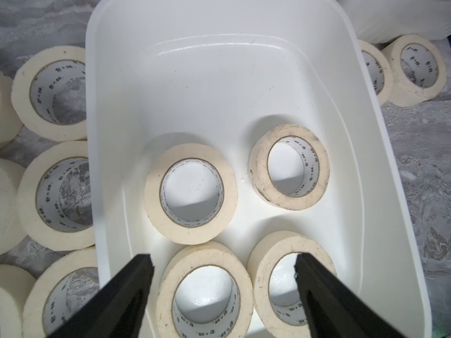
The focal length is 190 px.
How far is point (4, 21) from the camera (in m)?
0.267
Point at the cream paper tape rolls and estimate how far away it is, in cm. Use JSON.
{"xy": [192, 235], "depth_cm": 22.9}
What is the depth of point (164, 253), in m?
0.252
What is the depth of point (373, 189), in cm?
24.6
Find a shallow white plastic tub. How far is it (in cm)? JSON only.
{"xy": [221, 87], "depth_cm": 30.1}
